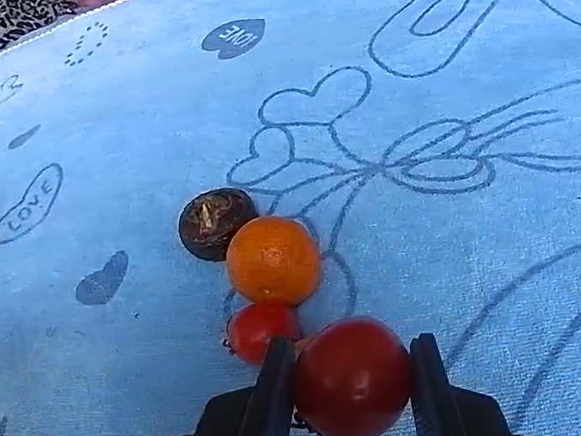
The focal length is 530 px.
I'm trying to tell which is farther from the camera, the blue cloth or the red tomato at pixel 354,376.
Options: the blue cloth | the red tomato

the blue cloth

Width of the red tomato at pixel 354,376 greater than 2 inches?
Options: Yes | No

No

In the actual world, the blue cloth at pixel 516,166 is how far from the red tomato at pixel 354,376?
Options: 5.1 inches | 7.2 inches

7.2 inches

